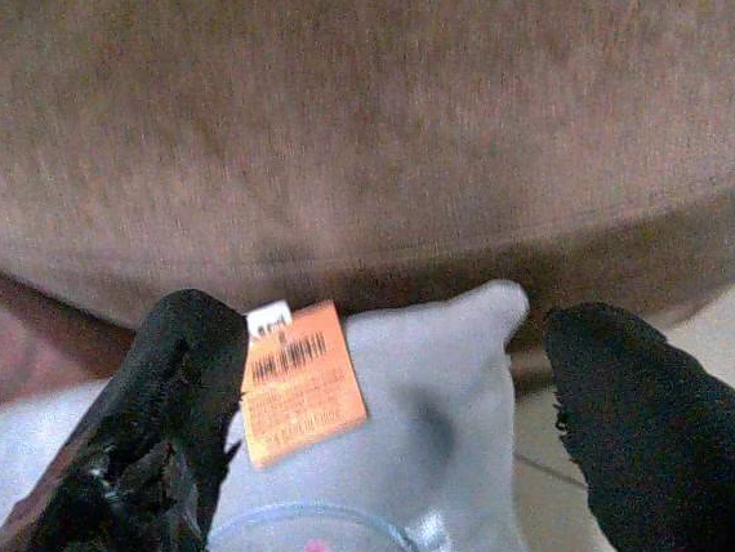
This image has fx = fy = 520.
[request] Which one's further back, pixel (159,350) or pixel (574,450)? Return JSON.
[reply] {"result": "pixel (574,450)"}
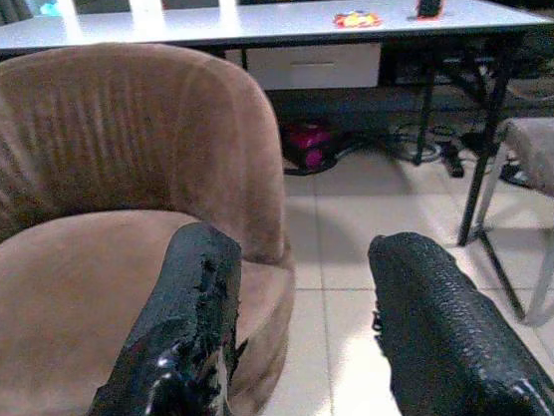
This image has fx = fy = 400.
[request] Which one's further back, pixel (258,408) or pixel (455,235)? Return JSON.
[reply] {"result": "pixel (455,235)"}
